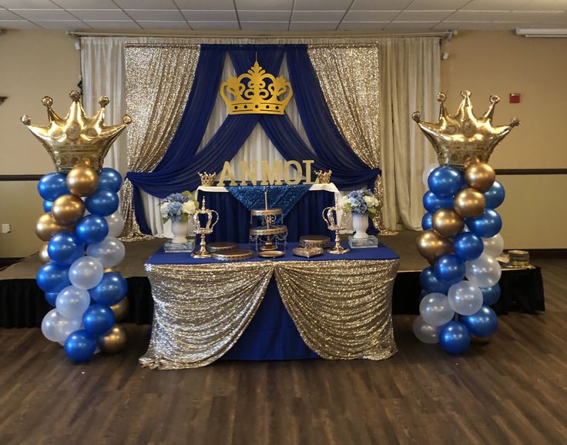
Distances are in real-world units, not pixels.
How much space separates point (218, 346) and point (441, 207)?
6.08 ft

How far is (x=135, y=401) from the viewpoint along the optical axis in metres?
3.49

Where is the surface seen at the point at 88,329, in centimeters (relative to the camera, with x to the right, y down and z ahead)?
(-135, 75, 405)

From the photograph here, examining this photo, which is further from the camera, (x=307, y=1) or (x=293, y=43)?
(x=293, y=43)

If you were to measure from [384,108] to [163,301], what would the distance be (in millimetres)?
4422

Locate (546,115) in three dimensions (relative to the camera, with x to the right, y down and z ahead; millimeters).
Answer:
(3331, -1351, 7363)

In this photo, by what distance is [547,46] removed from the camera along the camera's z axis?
7270 mm

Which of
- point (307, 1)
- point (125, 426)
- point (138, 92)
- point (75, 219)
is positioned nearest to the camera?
point (125, 426)

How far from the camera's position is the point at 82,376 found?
387 centimetres

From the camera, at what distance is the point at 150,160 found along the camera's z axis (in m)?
7.10

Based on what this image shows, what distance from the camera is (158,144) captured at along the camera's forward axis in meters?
7.10

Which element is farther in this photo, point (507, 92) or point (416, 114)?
point (507, 92)

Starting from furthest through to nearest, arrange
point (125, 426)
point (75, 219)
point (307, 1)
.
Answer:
1. point (307, 1)
2. point (75, 219)
3. point (125, 426)

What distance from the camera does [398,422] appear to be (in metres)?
3.18

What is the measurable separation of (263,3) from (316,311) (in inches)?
134

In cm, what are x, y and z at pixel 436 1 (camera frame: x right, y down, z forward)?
(154, -222, 584)

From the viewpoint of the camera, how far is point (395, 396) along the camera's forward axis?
350cm

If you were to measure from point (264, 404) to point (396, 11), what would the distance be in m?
4.52

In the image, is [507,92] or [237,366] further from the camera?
[507,92]

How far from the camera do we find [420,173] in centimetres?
735

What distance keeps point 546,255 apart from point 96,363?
19.2 ft

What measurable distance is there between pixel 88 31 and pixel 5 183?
2.10 meters

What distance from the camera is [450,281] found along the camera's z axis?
409 centimetres
